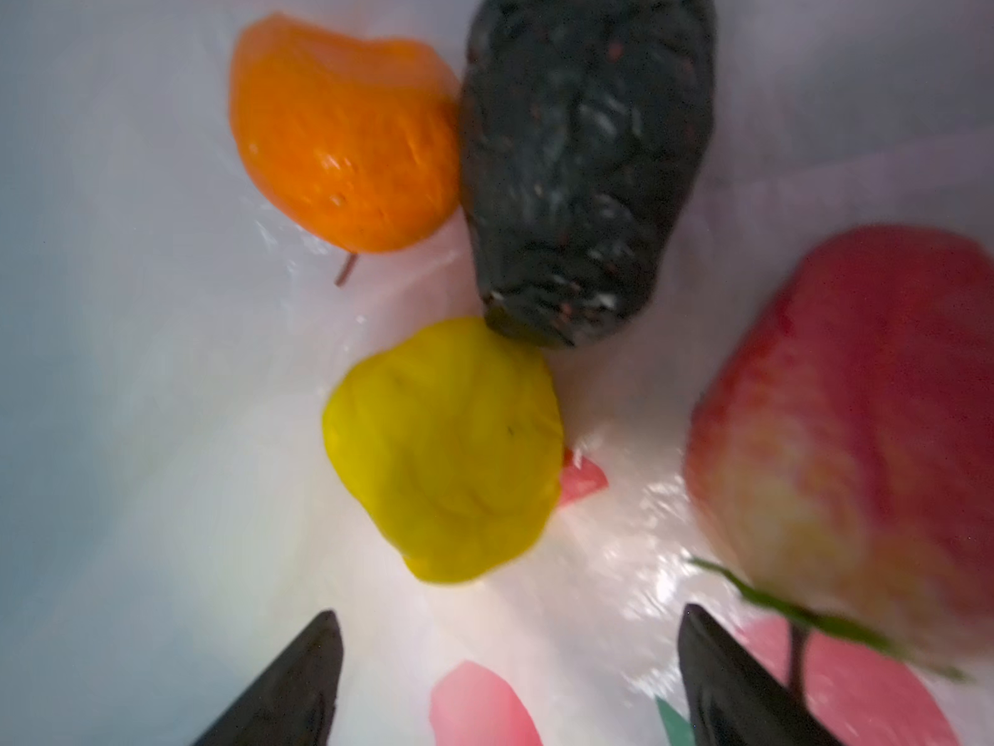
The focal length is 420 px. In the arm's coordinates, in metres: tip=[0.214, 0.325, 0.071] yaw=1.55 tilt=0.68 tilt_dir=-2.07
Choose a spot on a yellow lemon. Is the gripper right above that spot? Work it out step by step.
Yellow lemon: pixel (441, 418)
Where the gripper would land: (598, 518)
Error right in the image ≈ -0.021 m
Error up in the image ≈ 0.040 m
Image right, in the arm's axes = (cos(yaw), sin(yaw)) = (cos(1.55), sin(1.55)) = (0.021, 1.000)
Image up, in the arm's axes = (-sin(yaw), cos(yaw)) = (-1.000, 0.021)
Move = error right × image right + error up × image up = -0.021 × (0.021, 1.000) + 0.040 × (-1.000, 0.021) = (-0.040, -0.020) m
New position = tip + move = (0.214, 0.325) + (-0.040, -0.020) = (0.174, 0.305) m
Length of the move = √((-0.040)² + (-0.020)²) = 0.045 m
Lined up (within 0.02 m)? 0.045 ≥ 0.02, so no
